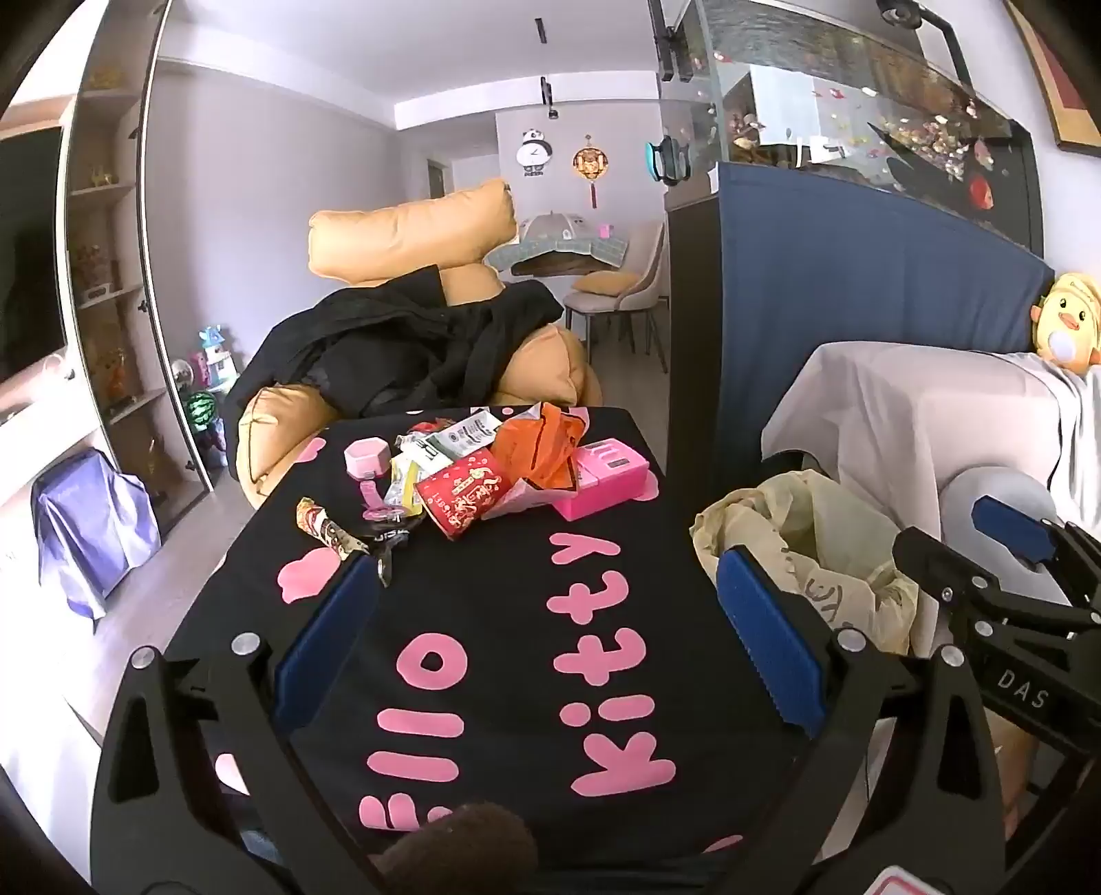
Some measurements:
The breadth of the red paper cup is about 60 mm.
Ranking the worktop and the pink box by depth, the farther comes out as the pink box.
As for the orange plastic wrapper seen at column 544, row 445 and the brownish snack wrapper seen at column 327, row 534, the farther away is the orange plastic wrapper.
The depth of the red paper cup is 400 mm.
